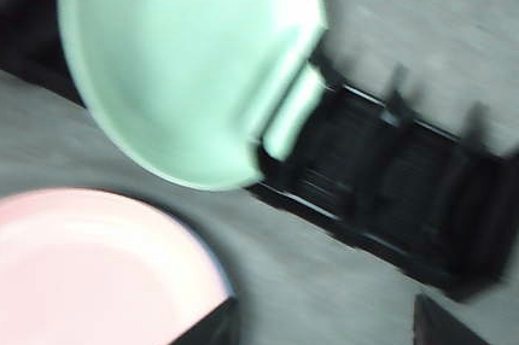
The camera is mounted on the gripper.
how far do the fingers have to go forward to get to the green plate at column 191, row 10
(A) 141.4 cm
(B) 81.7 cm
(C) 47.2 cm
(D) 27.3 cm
D
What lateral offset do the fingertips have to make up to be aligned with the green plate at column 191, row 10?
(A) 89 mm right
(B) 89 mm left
B
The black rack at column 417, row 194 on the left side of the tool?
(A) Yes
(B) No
B
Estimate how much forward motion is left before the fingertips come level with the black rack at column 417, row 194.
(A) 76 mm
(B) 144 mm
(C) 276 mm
C
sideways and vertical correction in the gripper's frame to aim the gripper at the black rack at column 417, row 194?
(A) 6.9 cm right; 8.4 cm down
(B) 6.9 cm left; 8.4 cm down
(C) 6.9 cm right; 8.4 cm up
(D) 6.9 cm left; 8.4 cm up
A
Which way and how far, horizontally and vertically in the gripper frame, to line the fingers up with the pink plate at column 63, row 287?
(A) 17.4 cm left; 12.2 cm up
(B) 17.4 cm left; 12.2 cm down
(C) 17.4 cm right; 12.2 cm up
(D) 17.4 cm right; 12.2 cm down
B
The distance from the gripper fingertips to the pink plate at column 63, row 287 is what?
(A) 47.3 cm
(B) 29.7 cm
B
